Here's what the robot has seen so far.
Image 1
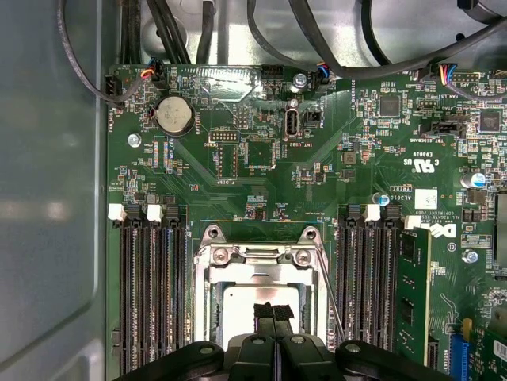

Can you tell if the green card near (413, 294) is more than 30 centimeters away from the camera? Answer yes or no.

no

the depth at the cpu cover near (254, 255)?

17.5 centimeters

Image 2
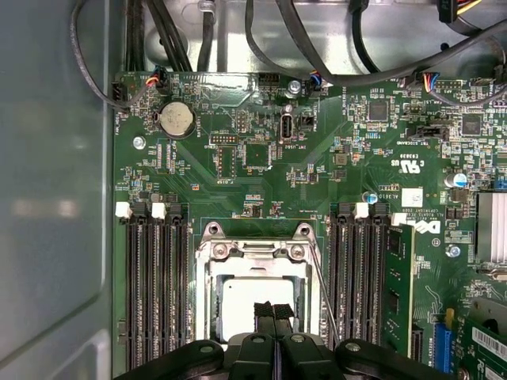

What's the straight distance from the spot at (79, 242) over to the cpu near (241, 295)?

9.4 centimeters

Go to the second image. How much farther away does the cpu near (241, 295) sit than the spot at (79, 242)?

2.5 centimeters

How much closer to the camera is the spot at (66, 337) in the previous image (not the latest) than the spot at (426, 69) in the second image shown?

3.4 centimeters

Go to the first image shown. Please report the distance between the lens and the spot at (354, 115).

18.0 centimeters

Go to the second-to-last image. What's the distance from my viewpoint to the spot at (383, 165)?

18.0 centimeters

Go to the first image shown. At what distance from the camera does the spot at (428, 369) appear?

9.2 centimeters

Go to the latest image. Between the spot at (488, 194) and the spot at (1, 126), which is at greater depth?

the spot at (488, 194)

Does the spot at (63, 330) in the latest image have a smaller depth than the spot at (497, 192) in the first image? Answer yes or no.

yes

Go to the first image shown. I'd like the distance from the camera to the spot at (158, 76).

16.6 centimeters

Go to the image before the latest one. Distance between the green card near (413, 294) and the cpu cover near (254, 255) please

8.4 centimeters

